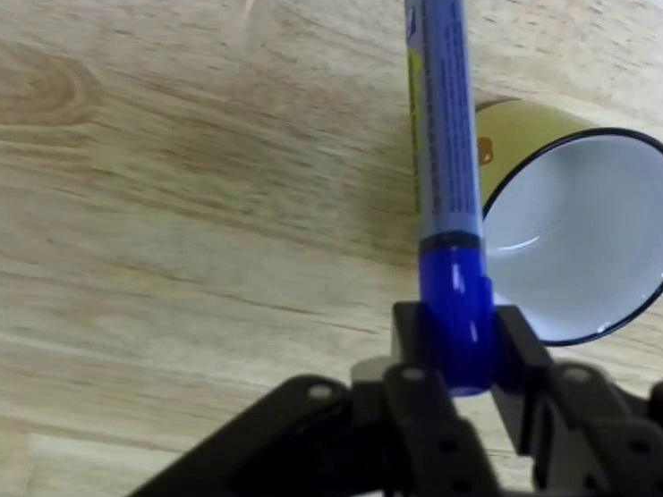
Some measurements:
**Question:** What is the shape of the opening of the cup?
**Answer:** The opening of the cup is round.

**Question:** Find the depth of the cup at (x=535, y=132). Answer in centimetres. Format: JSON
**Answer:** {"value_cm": 26.6}

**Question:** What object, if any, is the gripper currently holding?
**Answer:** The gripper is holding a marker by its blue cap.

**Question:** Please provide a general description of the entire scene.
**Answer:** A black gripper holds a marker with a blue cap and a grey, printed body above a light wooden surface. To the right, partly behind the marker, is a cup with a yellow exterior, a white interior and a dark rim. The left side of the wooden surface is empty.

